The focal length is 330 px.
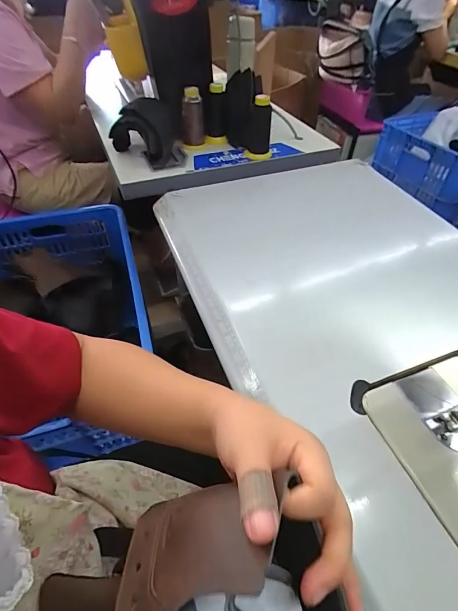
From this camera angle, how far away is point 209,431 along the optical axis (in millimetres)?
267

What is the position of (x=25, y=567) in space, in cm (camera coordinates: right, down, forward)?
(-13.2, 16.9, 21.2)

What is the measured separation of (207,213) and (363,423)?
0.57m

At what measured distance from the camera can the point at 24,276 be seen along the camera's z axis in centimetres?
74.0

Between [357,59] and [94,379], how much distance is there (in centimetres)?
177.5

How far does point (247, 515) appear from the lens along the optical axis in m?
0.18

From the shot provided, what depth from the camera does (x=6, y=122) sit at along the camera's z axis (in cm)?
81.8

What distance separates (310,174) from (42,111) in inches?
28.54

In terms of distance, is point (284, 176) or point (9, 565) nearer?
point (9, 565)

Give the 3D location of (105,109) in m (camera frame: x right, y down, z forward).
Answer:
(-0.399, -0.635, 1.061)

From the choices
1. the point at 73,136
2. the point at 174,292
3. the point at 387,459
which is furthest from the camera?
the point at 174,292

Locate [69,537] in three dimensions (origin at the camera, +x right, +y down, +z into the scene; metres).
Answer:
(-0.119, 0.174, 0.246)

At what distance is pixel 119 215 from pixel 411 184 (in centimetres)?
101.5

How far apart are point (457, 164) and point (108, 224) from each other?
1.08 metres

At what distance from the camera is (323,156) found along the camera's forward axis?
0.80 m

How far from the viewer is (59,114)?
863 millimetres

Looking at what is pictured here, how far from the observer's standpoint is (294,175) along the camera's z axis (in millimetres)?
740

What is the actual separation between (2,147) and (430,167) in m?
1.29

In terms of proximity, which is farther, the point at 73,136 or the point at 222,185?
the point at 73,136

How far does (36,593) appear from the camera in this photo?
0.23 metres

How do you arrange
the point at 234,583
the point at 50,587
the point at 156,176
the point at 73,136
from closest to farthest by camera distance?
the point at 234,583 < the point at 50,587 < the point at 156,176 < the point at 73,136

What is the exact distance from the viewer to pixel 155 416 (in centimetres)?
30.1

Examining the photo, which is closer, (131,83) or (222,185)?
(222,185)
